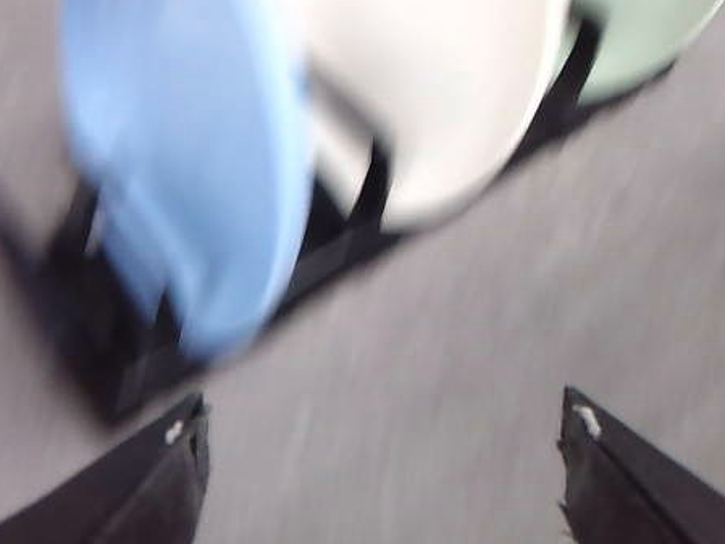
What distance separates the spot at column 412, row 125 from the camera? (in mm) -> It's roughly 397 millimetres from the lens.
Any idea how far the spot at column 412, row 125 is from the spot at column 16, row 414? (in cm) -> Just about 25.0 centimetres.
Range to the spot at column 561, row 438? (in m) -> 0.120 metres or so.
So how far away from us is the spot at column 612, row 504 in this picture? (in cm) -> It's roughly 9.9 centimetres from the lens.
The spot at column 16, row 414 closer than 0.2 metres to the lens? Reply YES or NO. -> NO.
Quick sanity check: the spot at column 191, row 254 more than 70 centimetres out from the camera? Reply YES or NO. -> NO.
